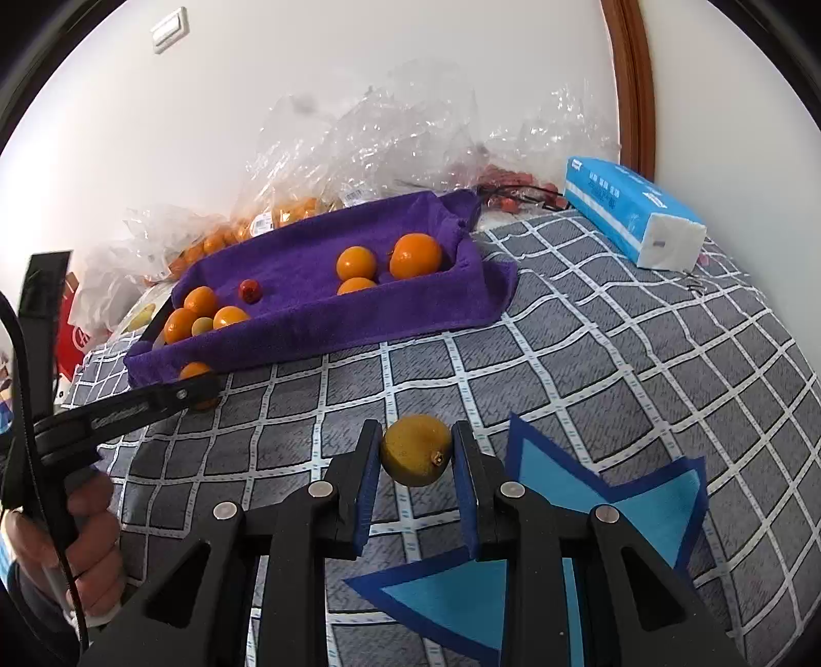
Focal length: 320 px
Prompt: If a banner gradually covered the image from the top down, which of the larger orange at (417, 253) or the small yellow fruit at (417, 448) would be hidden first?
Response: the larger orange

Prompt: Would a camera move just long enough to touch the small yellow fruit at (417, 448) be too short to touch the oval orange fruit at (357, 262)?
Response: yes

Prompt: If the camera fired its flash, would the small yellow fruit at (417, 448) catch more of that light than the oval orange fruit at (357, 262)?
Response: yes

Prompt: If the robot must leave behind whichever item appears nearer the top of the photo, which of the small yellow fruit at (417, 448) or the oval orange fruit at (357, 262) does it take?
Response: the small yellow fruit

